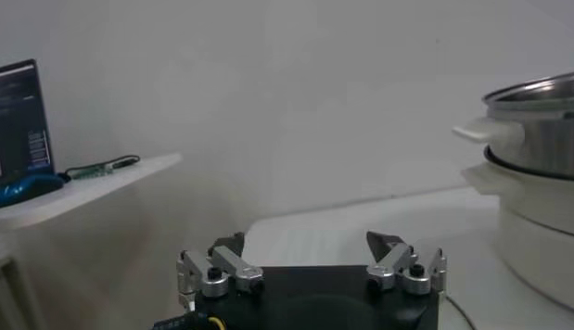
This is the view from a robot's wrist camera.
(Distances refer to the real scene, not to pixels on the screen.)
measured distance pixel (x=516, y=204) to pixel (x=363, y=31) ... 0.453 meters
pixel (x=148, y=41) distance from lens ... 0.714 meters
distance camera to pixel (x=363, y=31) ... 0.636 meters
